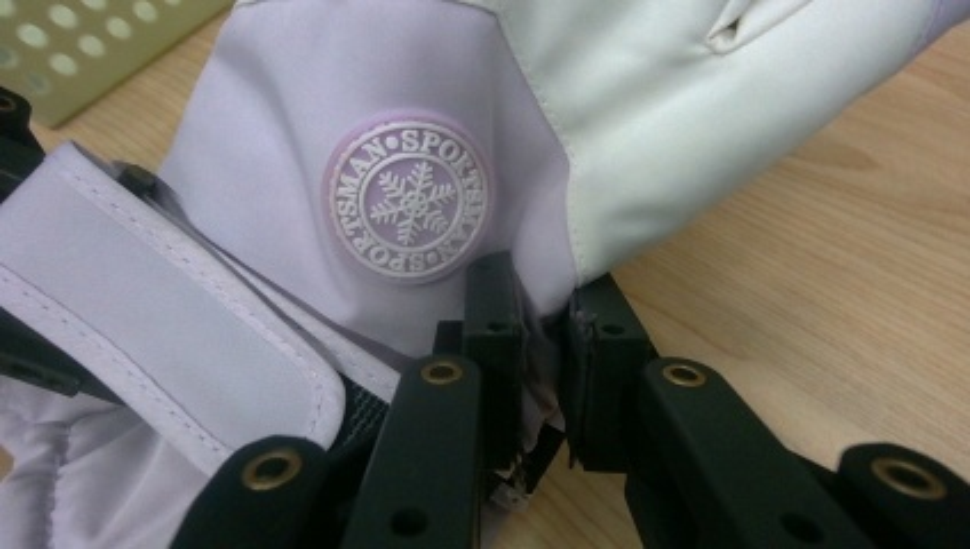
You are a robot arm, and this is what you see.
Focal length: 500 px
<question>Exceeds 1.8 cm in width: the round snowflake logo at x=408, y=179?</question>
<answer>Yes.</answer>
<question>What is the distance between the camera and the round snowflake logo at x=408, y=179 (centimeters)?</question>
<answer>About 9.2 cm.</answer>
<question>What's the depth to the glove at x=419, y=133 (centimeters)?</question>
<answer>Depth: 9.0 cm.</answer>
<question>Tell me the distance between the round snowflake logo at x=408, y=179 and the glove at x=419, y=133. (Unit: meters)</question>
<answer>Around 0.009 m.</answer>
